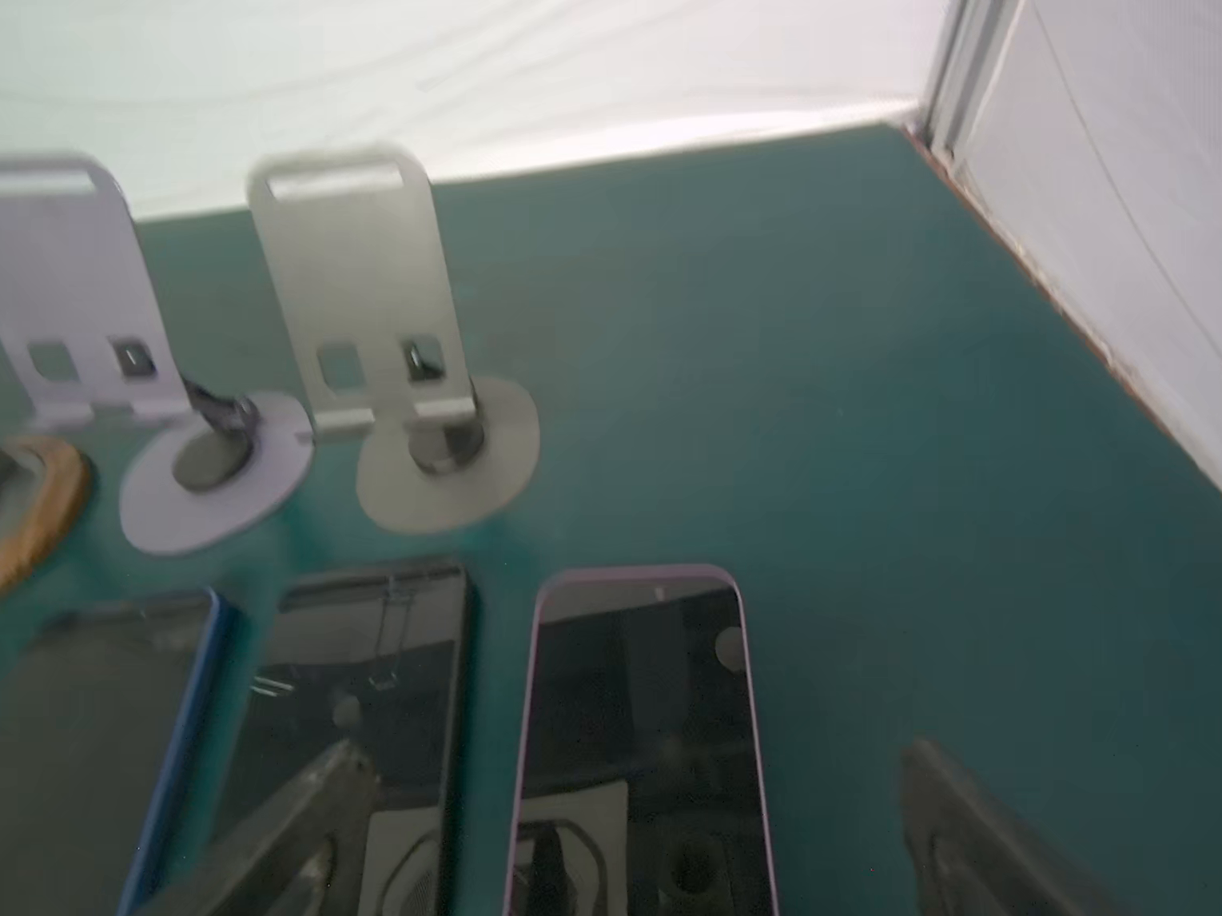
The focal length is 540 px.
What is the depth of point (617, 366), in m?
0.272
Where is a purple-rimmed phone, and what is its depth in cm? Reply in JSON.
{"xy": [636, 706], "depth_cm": 17.7}
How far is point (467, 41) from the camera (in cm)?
35.8
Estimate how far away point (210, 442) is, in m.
0.258
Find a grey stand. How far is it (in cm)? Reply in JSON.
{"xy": [371, 274], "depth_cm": 18.0}
